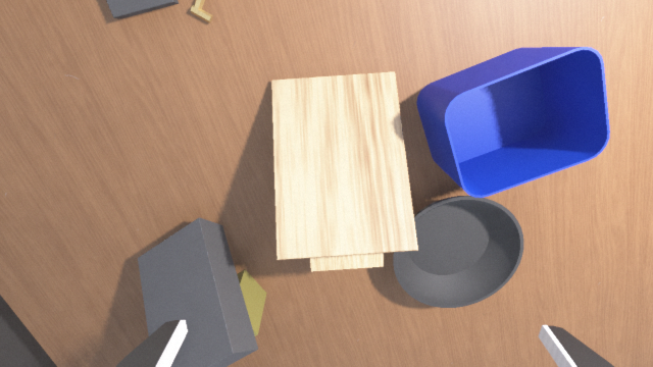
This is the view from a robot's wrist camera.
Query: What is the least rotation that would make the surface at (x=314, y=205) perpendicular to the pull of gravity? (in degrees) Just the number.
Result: 36
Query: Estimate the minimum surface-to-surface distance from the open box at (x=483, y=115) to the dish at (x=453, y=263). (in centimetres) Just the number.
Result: 1.9
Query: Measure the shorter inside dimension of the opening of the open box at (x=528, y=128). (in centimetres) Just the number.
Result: 8.4
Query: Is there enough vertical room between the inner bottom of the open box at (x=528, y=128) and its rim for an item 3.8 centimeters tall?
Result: yes
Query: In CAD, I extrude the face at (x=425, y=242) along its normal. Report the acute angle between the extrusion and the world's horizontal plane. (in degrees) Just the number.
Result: 90
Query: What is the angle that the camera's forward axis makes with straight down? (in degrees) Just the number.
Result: 21
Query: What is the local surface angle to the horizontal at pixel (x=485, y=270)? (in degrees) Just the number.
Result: 53
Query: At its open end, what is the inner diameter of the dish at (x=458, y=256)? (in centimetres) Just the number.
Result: 12.6
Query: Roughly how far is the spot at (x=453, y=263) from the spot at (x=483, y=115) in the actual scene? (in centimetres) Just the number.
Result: 16.7
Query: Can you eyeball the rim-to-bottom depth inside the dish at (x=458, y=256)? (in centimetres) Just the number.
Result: 2.9
